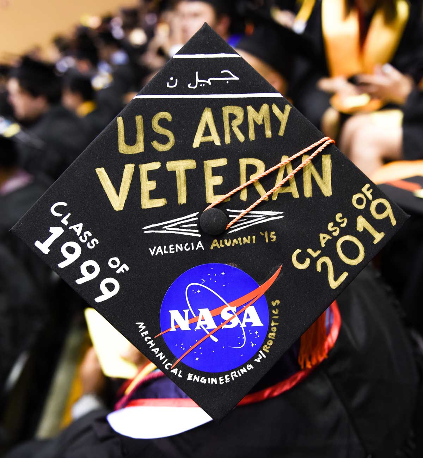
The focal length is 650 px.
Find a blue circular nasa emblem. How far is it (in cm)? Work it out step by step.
Position in the image: (214, 317)
Edges: (181, 360), (248, 274)
Apparent span = sqrt((248 - 181)^2 + (360 - 274)^2) = 109 px
Physical span: about 9.3 cm
Depth = focal length * physical span / apparent span = 650 * 9.3 / 109 = 55.5 cm
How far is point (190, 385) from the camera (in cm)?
55.2
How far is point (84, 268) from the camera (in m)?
0.55
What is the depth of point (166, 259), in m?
0.56
